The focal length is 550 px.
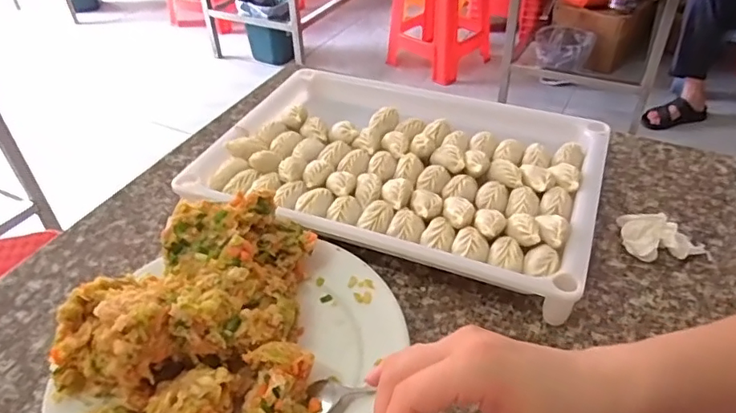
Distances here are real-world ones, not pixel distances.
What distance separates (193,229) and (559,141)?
403mm

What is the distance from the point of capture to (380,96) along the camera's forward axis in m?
0.670

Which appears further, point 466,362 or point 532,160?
point 532,160

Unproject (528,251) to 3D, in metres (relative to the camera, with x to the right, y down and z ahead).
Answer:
(0.133, 0.037, 0.451)

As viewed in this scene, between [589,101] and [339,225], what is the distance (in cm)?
186.9

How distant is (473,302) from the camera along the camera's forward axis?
46.0 centimetres

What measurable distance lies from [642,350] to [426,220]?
8.59 inches

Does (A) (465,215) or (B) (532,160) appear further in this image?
(B) (532,160)

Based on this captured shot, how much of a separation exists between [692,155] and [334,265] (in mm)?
427

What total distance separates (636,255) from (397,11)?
6.401 ft

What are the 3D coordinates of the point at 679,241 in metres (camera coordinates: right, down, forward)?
(0.280, 0.032, 0.486)

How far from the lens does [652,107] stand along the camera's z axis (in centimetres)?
199.6

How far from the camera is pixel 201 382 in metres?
0.356

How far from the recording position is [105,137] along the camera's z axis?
2.532m

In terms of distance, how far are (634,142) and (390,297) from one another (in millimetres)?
375

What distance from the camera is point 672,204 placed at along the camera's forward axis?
54.3cm

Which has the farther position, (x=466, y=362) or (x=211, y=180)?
(x=211, y=180)

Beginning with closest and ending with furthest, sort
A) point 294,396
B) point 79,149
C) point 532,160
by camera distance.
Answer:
point 294,396, point 532,160, point 79,149

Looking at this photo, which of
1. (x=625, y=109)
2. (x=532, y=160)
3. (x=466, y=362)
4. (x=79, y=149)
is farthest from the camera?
(x=79, y=149)

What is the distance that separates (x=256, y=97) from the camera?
73.8 centimetres

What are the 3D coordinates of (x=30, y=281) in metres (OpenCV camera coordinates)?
(-0.300, 0.066, 0.497)

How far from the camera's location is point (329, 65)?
8.102 feet

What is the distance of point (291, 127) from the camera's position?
2.007 feet
